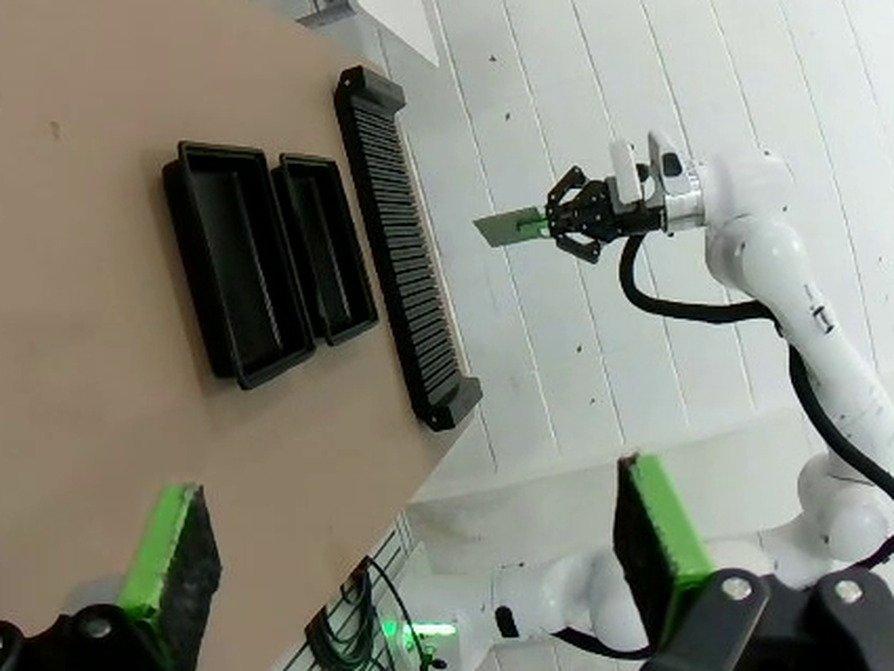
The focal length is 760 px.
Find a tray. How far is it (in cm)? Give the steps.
Pixel: (231, 198)
Edge pixels: (207, 145), (268, 378)
Span in pixels = sqrt((268 - 207)^2 + (378 - 145)^2) = 241 px
True span ≈ 18.9 cm
Distance from the camera = focal length * true span / span in pixels = 760 * 18.9 / 241 = 59.6 cm
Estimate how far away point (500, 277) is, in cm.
215.5
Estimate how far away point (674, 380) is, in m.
2.016
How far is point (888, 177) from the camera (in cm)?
185.0
